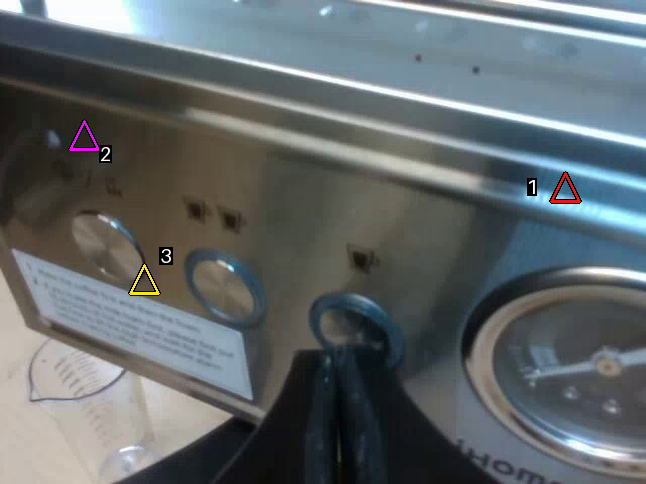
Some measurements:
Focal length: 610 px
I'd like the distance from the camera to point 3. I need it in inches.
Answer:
5.6 inches
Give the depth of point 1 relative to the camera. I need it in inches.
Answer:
3.5 inches
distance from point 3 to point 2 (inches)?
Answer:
1.4 inches
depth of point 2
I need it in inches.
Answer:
4.8 inches
